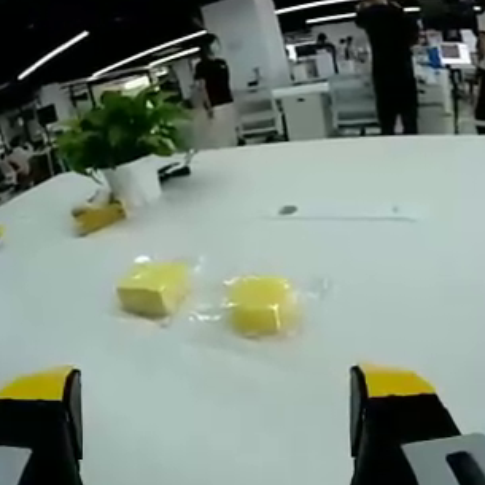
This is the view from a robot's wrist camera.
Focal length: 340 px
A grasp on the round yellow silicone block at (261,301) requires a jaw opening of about 7.9cm.
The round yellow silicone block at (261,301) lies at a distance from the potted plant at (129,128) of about 62.3cm.
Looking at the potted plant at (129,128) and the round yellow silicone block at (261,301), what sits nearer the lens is the round yellow silicone block.
